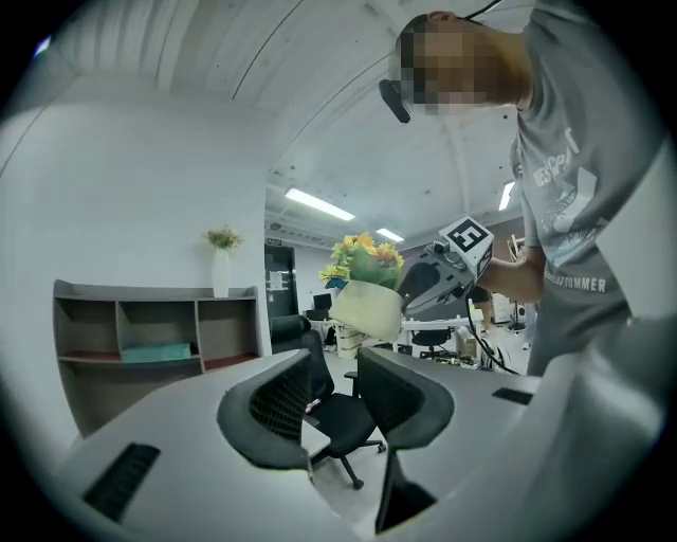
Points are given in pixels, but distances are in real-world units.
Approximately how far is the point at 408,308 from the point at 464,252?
0.125m

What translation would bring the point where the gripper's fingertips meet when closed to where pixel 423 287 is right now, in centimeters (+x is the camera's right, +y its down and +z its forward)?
(14.5, -2.1, 15.3)

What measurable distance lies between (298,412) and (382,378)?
0.059 metres

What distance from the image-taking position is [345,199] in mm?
1849

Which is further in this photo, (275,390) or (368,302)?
(368,302)

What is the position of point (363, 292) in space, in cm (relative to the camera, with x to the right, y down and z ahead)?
(3.9, 3.5, 23.6)

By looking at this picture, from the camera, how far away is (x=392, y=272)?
26.4 cm

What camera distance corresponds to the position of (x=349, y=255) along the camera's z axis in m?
0.262

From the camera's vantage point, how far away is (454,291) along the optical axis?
0.771ft

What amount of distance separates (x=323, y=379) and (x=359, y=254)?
0.708m

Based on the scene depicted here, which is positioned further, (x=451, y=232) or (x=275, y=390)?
(x=451, y=232)

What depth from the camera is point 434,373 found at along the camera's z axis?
0.205 feet

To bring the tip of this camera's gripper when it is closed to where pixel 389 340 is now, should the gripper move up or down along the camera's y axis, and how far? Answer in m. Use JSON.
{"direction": "down", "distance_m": 0.053}

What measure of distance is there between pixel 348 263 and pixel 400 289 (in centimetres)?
9.7

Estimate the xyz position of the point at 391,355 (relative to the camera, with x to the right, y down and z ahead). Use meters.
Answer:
(0.035, 0.055, 0.093)

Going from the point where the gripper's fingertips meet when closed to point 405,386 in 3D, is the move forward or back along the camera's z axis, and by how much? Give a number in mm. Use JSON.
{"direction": "back", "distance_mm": 49}

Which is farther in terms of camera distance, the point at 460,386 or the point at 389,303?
the point at 389,303

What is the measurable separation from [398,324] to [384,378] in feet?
0.557

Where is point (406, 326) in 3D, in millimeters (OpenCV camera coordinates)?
(770, 639, 1641)

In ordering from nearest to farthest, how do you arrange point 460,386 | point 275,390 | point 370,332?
point 460,386
point 275,390
point 370,332

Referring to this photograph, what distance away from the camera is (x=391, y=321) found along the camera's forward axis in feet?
0.730

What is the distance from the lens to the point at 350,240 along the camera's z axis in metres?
0.275

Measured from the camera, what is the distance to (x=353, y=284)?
0.251 metres

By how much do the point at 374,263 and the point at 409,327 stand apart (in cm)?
169.2

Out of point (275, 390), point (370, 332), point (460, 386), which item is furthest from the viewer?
point (370, 332)

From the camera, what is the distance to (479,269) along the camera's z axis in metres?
0.208

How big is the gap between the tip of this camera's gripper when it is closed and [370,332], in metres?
0.120
